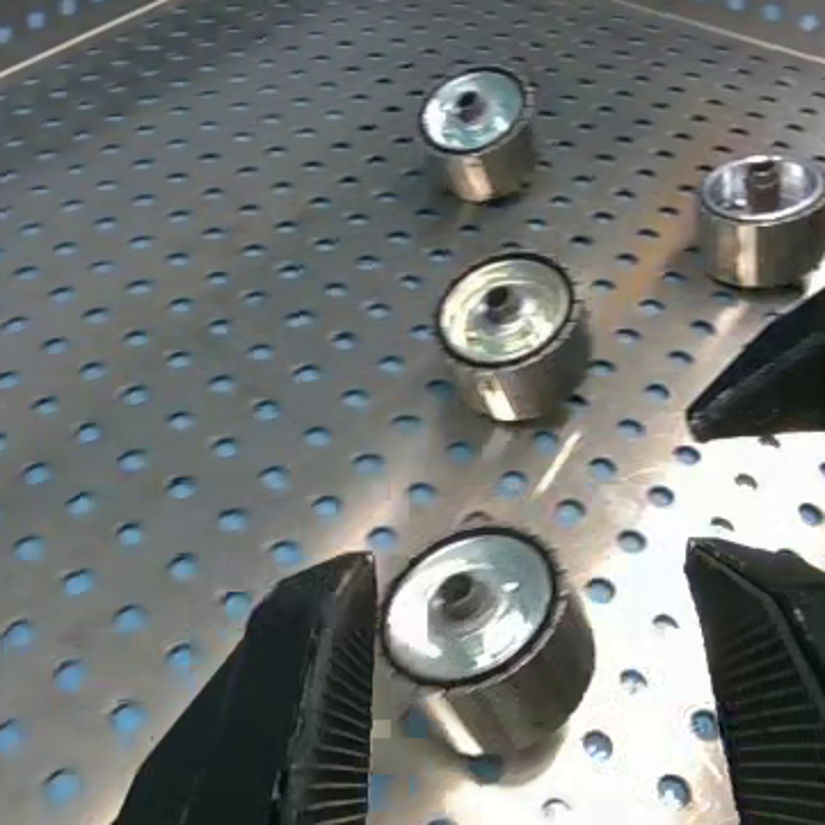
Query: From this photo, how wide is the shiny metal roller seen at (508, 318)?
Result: 1.3 inches
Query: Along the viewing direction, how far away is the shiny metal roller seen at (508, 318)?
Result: 8.5 inches
